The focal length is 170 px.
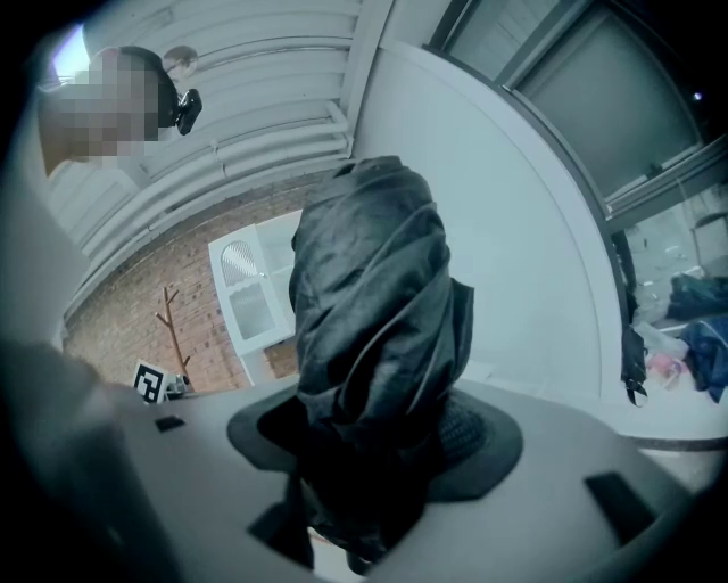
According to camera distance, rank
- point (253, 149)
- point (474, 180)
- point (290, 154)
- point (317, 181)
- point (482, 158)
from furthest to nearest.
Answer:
point (317, 181) > point (290, 154) > point (253, 149) > point (474, 180) > point (482, 158)

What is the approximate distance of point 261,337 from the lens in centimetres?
70.5

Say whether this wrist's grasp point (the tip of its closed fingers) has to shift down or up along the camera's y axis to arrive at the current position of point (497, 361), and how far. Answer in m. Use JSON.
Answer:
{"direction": "down", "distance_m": 0.376}

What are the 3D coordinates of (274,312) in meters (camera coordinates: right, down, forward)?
(-0.455, 0.100, 0.748)

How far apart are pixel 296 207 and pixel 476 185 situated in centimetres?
122.3

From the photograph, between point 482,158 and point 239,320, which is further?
point 239,320

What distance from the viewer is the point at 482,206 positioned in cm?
66.3

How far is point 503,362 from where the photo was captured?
0.832 meters

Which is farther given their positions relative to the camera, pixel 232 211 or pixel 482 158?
pixel 232 211

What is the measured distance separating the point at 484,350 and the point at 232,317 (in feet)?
4.684

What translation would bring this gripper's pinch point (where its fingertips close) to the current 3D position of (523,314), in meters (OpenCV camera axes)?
(0.730, 0.058, 0.547)

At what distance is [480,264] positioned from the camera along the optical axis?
79.5 centimetres

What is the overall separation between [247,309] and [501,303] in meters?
1.251

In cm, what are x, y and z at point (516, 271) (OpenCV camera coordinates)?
(64.9, -8.8, 62.9)

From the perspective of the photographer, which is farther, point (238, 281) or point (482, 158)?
point (238, 281)

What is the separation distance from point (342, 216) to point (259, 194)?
161.4 cm

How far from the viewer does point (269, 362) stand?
935 millimetres

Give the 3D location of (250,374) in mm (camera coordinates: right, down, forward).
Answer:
(-571, 393, 675)

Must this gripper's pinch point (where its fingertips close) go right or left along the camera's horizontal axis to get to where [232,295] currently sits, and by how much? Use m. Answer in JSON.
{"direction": "left", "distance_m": 0.667}

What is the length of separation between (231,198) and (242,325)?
3.743 ft

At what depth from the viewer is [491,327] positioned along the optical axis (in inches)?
33.44

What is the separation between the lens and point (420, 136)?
0.756 meters

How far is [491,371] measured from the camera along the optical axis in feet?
2.025

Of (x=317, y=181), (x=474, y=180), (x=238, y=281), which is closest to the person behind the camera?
(x=474, y=180)

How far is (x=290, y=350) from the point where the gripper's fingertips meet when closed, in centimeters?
106.4

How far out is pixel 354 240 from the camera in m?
0.063

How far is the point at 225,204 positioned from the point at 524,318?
2.123m
